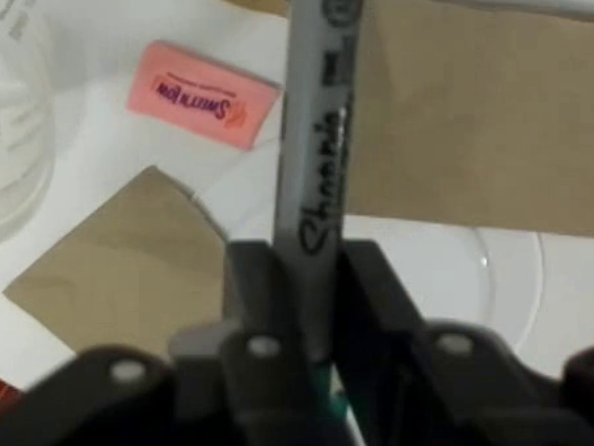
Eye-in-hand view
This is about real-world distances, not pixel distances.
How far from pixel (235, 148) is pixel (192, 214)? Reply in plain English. Estimated: 39 mm.
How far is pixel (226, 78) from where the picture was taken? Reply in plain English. Roughly 430 mm.
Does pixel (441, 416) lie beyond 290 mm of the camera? Nope
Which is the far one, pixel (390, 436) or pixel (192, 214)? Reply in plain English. That would be pixel (192, 214).
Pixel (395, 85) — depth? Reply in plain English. About 440 mm.
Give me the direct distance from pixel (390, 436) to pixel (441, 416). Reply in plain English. roughly 25 mm
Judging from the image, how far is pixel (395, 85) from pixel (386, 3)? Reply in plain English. That's roughly 39 mm.
